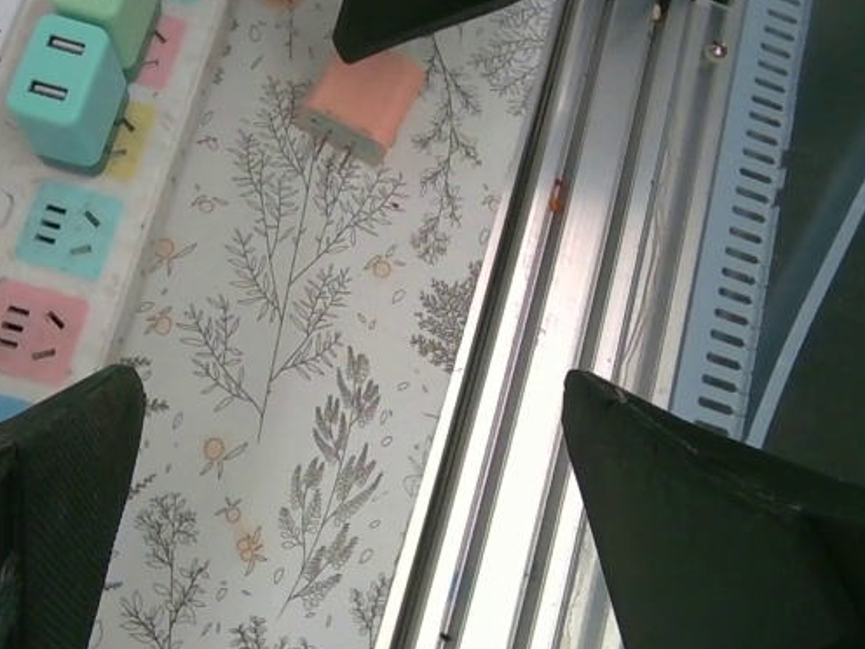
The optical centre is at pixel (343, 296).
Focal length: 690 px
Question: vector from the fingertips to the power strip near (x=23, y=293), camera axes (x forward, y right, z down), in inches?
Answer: (4.2, -4.8, -0.8)

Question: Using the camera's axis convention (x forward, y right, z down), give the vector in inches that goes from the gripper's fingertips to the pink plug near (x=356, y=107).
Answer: (5.7, 0.2, -3.9)

